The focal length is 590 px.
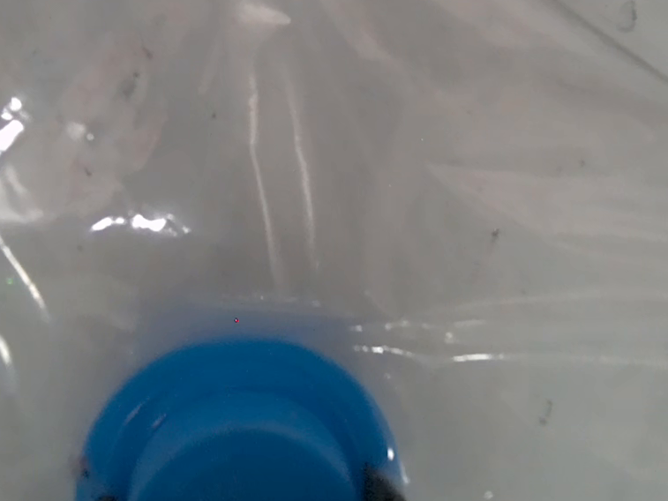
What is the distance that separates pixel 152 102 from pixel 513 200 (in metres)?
0.068

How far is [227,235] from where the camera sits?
101 mm

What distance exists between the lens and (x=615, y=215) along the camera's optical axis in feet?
0.403

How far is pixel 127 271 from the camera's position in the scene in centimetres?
9.7

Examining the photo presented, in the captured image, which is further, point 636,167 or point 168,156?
point 636,167

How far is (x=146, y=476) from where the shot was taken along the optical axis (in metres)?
0.084

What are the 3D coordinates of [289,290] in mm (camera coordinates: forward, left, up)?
(106, 9, -6)

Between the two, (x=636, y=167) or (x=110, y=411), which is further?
(x=636, y=167)

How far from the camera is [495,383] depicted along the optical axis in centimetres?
12.0

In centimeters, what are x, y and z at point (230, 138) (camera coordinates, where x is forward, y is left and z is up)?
(9.9, 1.8, 1.8)

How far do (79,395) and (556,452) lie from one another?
89mm

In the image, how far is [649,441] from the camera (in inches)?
5.16

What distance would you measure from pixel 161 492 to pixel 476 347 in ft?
0.204

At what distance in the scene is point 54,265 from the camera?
3.68 inches

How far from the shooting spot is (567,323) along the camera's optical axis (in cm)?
12.3

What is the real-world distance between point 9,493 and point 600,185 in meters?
0.118

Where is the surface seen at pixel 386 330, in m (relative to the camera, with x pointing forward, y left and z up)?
(0.112, -0.008, -0.013)

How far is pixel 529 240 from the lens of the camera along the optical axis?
118 millimetres

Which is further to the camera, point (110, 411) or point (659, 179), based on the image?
point (659, 179)

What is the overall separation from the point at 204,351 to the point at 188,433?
0.054ft

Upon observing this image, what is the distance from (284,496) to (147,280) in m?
0.038
